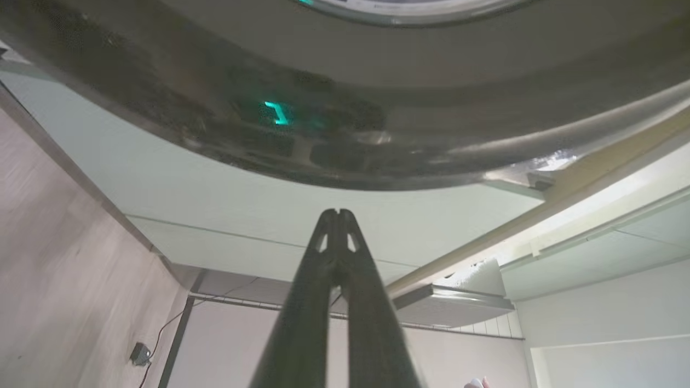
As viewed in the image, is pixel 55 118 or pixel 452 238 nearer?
pixel 55 118

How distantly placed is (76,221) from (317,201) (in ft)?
2.158

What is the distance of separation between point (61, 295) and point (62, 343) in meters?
0.168

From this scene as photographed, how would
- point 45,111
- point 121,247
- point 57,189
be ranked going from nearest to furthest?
point 45,111, point 57,189, point 121,247

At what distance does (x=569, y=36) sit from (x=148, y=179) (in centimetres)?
60.3

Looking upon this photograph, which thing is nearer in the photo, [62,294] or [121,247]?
[62,294]

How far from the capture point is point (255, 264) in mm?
887

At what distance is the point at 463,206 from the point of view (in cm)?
44.5

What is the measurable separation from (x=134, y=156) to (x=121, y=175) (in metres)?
0.101

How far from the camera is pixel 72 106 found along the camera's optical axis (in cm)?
33.4

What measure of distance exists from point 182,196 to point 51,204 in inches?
12.82

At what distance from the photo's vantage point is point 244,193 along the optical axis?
1.547 feet

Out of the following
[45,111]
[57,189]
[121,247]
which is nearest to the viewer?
[45,111]

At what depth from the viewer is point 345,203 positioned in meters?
0.460

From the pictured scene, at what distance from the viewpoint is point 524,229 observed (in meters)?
0.470

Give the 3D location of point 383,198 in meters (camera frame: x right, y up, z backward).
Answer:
(0.062, -0.007, -0.441)

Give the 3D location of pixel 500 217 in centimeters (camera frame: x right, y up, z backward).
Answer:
(27.5, -4.1, -47.3)

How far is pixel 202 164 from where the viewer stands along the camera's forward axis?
0.412 m

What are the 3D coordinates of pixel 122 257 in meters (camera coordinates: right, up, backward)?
(-0.765, -0.218, -0.903)

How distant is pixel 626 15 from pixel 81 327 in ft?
4.152

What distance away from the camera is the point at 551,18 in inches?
6.93

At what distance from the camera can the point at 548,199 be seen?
16.75 inches

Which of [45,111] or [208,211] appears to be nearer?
[45,111]
